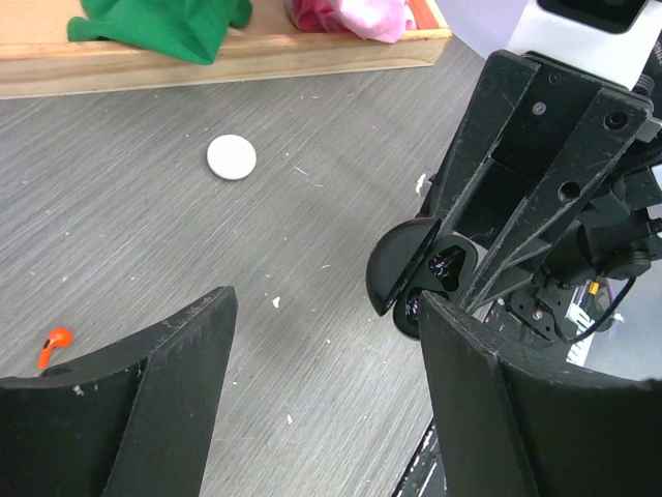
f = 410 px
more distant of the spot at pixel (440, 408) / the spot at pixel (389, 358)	spot at pixel (389, 358)
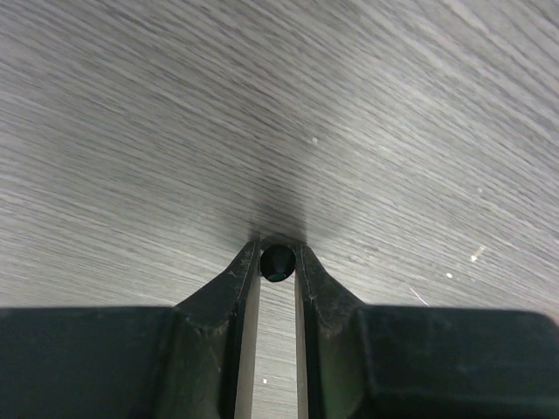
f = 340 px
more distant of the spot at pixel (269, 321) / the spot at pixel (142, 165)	spot at pixel (269, 321)
